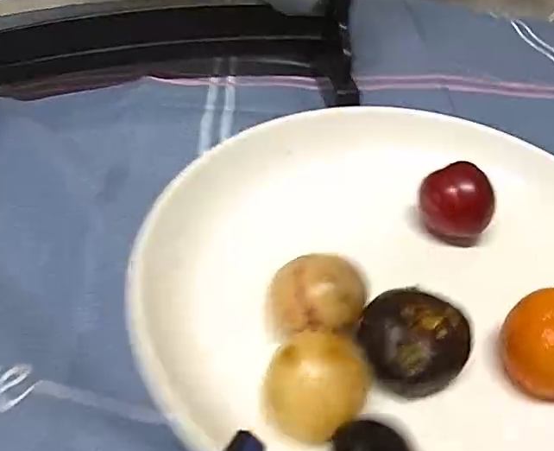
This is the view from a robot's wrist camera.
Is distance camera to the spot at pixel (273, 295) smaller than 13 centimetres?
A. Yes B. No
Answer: B.
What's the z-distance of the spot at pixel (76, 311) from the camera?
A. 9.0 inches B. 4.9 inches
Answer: A.
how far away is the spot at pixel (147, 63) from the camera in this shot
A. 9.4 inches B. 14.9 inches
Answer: B.
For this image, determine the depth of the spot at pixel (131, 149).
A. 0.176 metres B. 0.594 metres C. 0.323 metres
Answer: C.
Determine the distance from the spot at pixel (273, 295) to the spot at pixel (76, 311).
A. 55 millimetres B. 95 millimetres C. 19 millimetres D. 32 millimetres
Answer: B.
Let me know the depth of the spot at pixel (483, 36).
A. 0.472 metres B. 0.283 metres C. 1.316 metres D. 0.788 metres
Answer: A.
